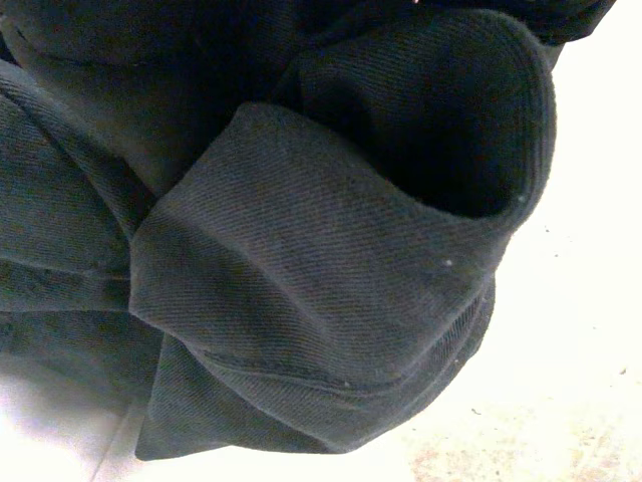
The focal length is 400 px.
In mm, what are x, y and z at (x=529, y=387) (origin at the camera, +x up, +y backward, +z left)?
(-223, -585, -316)

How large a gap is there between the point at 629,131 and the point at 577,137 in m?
0.075

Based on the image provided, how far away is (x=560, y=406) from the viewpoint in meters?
0.601

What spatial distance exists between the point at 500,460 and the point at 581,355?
0.204 metres

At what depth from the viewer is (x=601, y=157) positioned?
1.701 ft

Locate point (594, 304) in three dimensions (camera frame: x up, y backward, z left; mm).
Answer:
(-97, -567, -401)

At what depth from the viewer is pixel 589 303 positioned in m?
0.566

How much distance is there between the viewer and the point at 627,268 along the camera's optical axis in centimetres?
56.1

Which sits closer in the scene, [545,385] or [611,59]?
[611,59]

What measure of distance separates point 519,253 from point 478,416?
252mm

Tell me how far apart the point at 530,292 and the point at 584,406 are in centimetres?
22.6

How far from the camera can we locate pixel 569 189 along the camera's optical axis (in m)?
0.522

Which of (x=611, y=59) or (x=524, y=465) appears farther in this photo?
(x=524, y=465)

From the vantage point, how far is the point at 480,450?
1.971 feet

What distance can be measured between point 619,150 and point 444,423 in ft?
1.473

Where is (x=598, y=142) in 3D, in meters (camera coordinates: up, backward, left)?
(0.125, -0.513, -0.368)

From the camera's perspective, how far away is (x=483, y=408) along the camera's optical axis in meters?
0.583

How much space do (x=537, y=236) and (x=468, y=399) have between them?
253mm

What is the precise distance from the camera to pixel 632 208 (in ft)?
1.776

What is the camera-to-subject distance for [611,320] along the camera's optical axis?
0.577 metres

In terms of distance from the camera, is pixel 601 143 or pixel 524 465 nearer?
pixel 601 143
